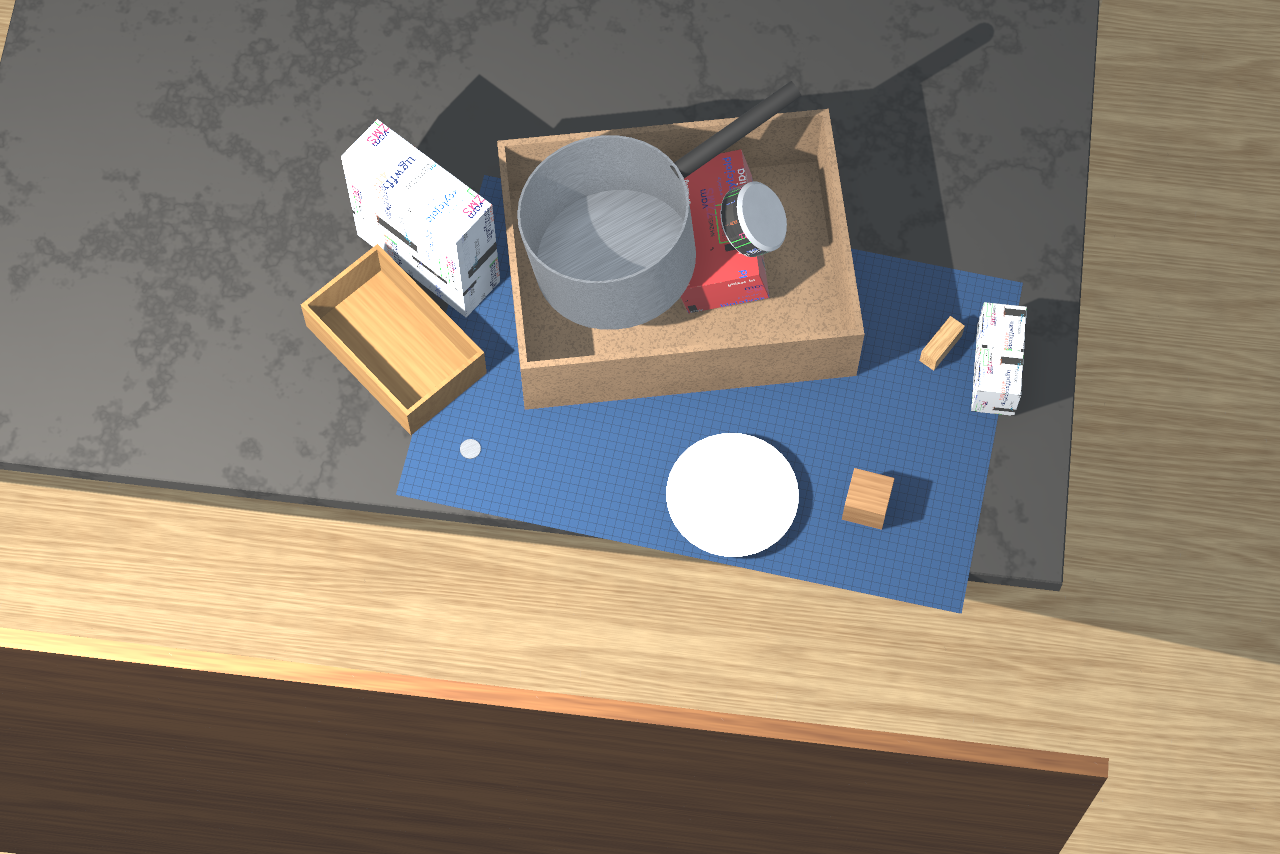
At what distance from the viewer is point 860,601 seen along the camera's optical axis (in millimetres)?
3737

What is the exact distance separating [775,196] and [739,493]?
1.162 feet

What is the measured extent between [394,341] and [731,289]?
1.349 feet

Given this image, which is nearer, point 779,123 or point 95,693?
point 95,693

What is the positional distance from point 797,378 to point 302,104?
2.360 feet

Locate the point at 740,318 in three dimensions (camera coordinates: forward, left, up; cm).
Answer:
(319.4, -12.2, 13.1)

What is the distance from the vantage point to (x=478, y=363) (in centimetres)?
312.5

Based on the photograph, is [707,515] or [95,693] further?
[707,515]

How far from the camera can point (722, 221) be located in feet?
10.136

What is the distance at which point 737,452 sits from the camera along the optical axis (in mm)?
3119

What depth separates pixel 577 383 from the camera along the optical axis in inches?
121.90

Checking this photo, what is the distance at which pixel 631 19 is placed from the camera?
3.358m

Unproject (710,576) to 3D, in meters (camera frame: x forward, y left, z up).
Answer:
(3.751, -0.100, -0.213)

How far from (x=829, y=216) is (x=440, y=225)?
49.6 centimetres

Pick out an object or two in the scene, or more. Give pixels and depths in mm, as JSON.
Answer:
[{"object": "box", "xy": [422, 217], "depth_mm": 3021}, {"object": "can", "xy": [753, 219], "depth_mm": 3084}]

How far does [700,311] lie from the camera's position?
319.8 centimetres

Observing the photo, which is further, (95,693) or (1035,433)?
(1035,433)

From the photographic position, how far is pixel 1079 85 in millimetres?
3323
